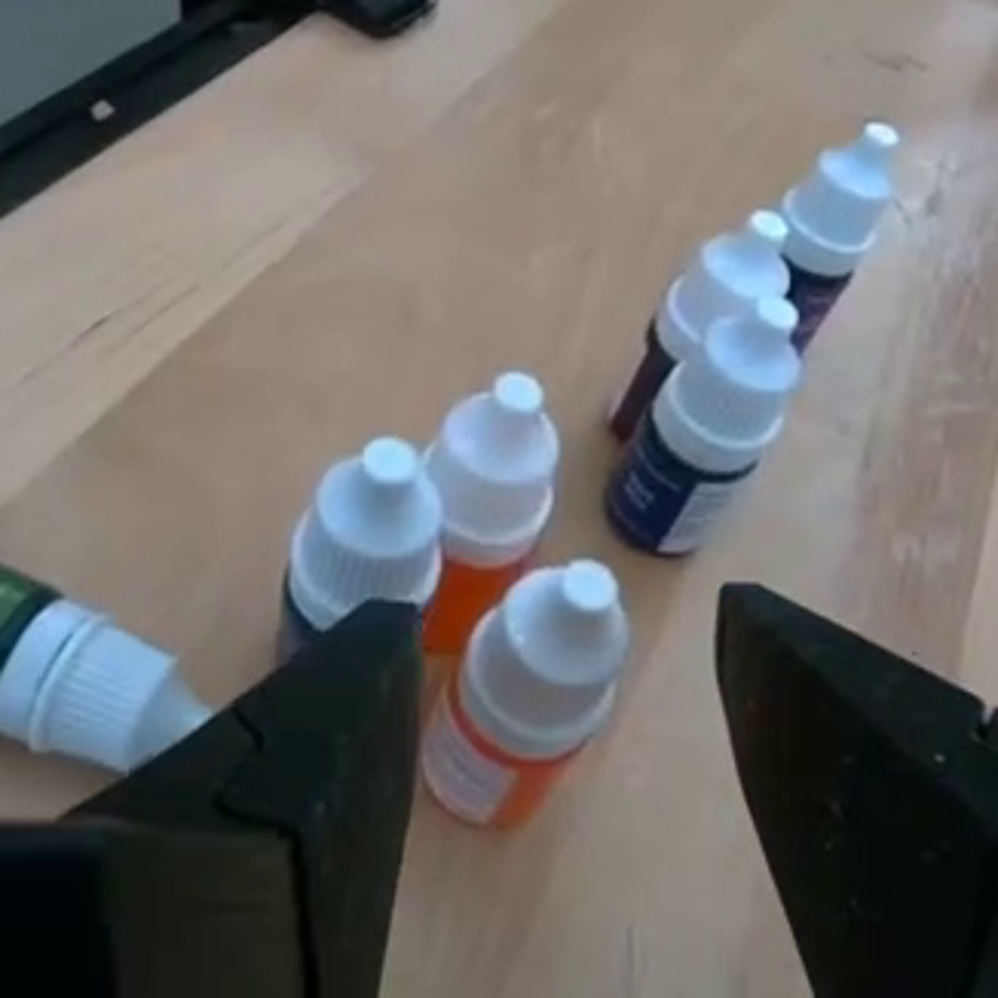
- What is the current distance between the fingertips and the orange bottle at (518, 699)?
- 1.0 cm
